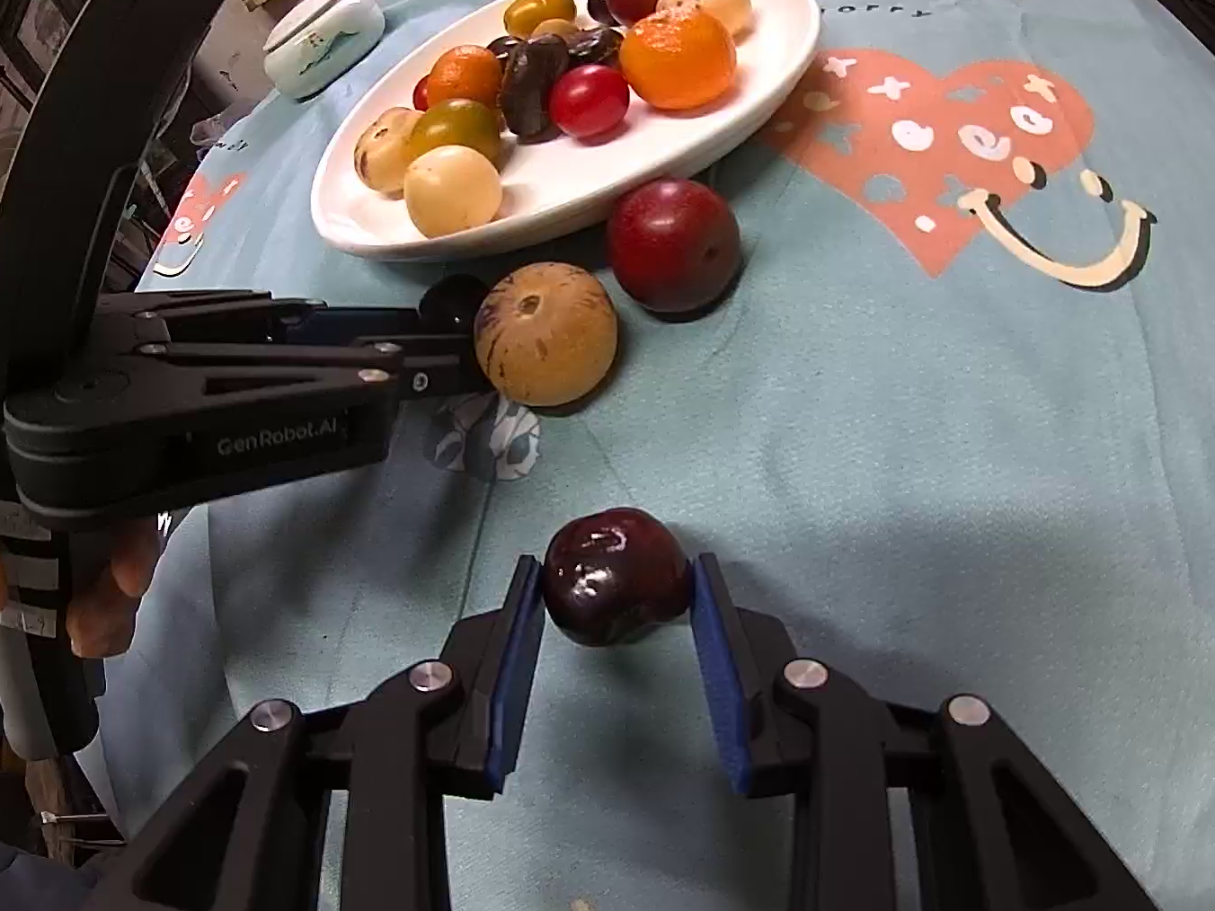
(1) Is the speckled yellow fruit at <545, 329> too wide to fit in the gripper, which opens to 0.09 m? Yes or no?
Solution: No
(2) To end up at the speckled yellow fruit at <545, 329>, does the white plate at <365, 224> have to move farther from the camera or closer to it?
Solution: Closer
